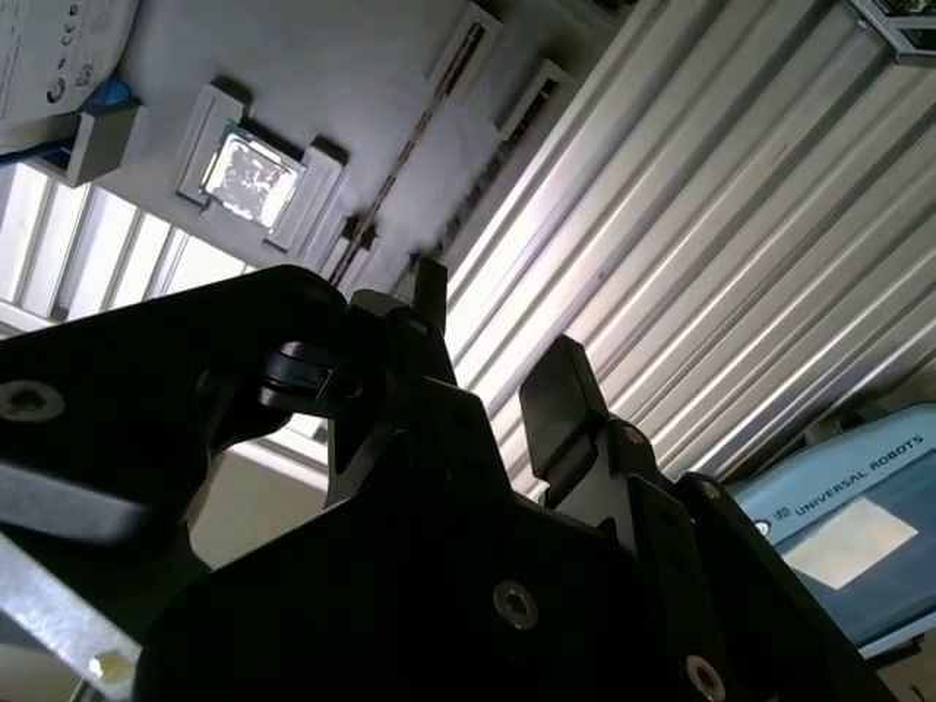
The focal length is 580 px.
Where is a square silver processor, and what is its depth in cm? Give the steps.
Position in the image: (252, 179)
Endpoints: (233, 211), (268, 147)
Size in the image = sqrt((268 - 233)**2 + (211 - 147)**2) = 73 px
Physical size ~ 3.4 cm
Depth = focal length * physical size / size in the image = 580 * 3.4 / 73 = 27.0 cm
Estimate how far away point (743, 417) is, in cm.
36.2
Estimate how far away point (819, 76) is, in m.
0.261
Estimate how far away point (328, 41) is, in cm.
24.2
